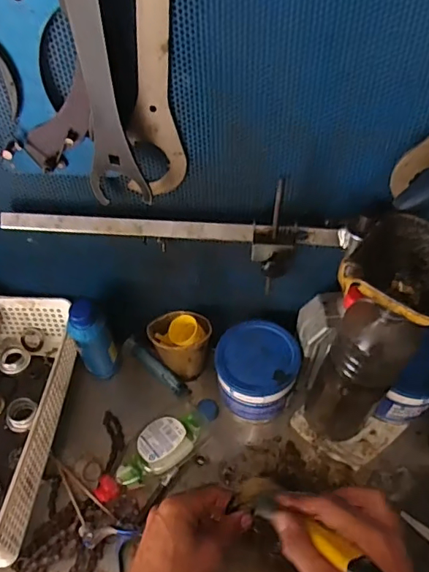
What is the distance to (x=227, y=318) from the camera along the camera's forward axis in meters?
0.69

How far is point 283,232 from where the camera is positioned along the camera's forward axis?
52.2 cm

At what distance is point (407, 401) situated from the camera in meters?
0.60

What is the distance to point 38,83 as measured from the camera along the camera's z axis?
0.44m

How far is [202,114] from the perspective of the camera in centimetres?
47.2

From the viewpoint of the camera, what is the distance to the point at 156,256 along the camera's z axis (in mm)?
648

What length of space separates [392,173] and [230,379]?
0.953ft

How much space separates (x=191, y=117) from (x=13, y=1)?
0.540 ft

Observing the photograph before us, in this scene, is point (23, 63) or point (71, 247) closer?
point (23, 63)

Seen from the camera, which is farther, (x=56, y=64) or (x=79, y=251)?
(x=79, y=251)

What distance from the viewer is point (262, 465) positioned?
621 mm

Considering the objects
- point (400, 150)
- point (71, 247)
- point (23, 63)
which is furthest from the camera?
point (71, 247)

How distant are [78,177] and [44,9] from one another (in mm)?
155

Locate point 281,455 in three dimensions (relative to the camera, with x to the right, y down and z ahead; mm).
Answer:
(85, 218, 631)

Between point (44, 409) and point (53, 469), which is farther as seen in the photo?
point (53, 469)

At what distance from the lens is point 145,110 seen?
45.9 cm

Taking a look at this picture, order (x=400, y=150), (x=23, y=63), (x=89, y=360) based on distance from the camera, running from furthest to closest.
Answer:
(x=89, y=360), (x=400, y=150), (x=23, y=63)

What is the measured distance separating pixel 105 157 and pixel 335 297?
0.30 metres

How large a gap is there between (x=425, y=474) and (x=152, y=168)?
0.48 metres

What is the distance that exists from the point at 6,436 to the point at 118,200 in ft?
1.08

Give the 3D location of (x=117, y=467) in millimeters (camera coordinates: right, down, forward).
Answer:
(-123, 230, 611)

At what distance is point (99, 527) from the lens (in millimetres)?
552

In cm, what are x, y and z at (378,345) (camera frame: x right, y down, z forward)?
(15.4, 5.7, 47.6)
